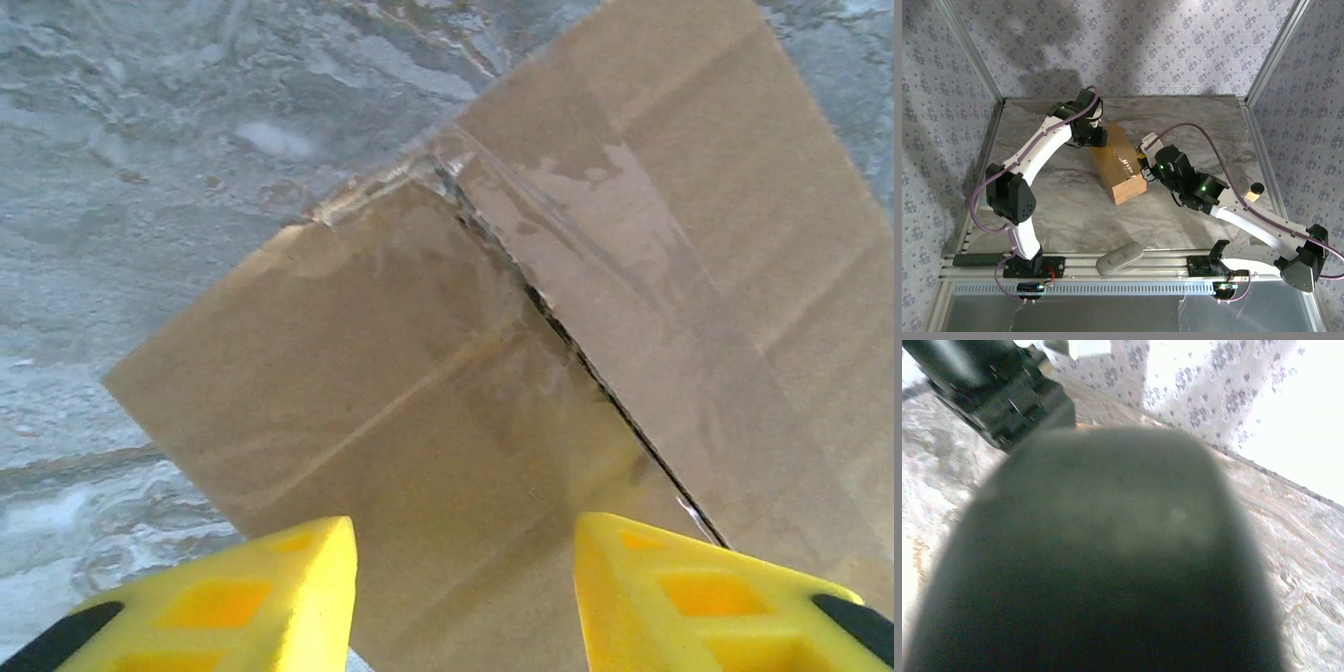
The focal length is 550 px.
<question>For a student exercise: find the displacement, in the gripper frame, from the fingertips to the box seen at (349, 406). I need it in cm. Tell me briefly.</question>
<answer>Go 1.8 centimetres to the left, 2.3 centimetres up and 0.7 centimetres forward.</answer>
